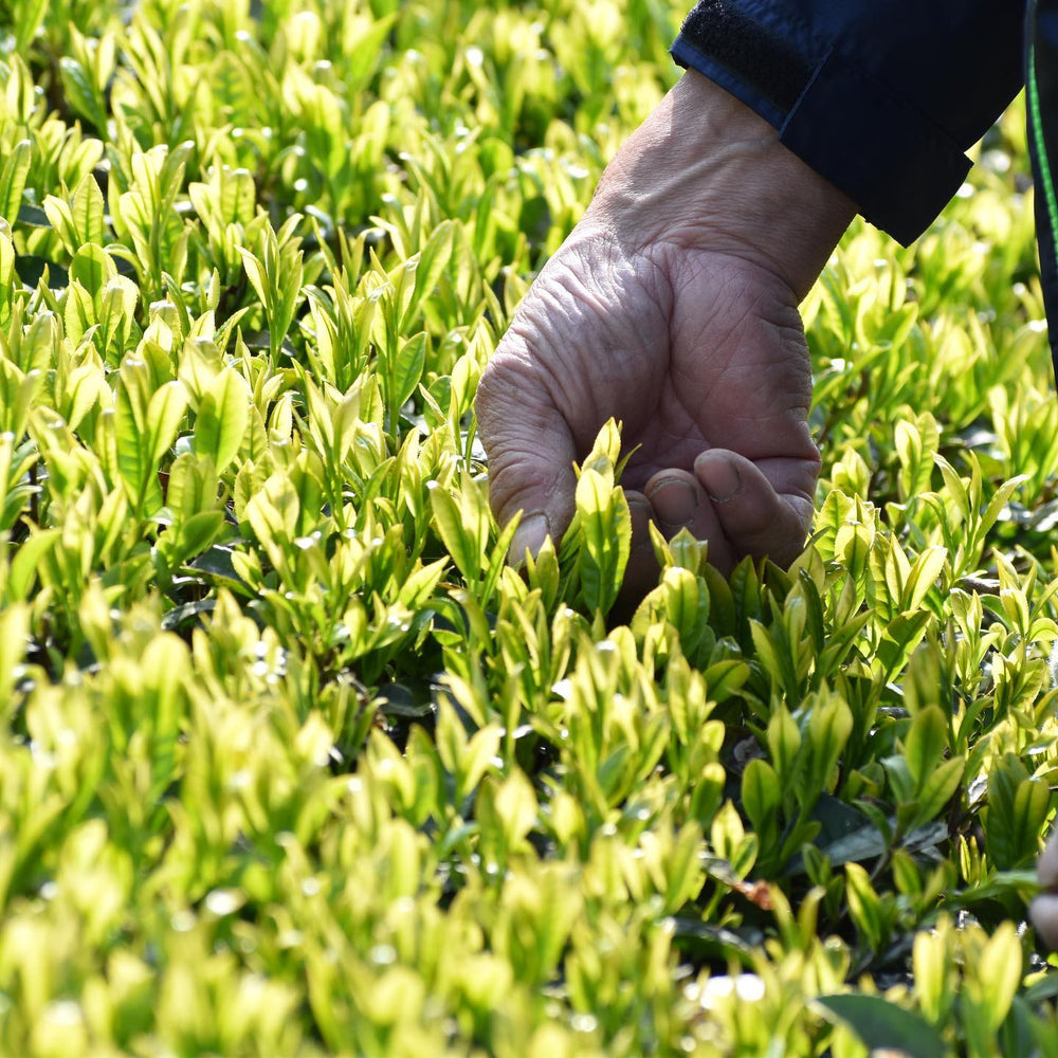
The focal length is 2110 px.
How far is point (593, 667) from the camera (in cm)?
49.6
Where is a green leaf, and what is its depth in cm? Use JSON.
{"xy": [223, 418], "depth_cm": 54.0}
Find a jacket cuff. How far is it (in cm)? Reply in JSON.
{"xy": [841, 127], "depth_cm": 63.5}
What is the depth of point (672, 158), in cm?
66.9
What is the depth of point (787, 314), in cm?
65.2
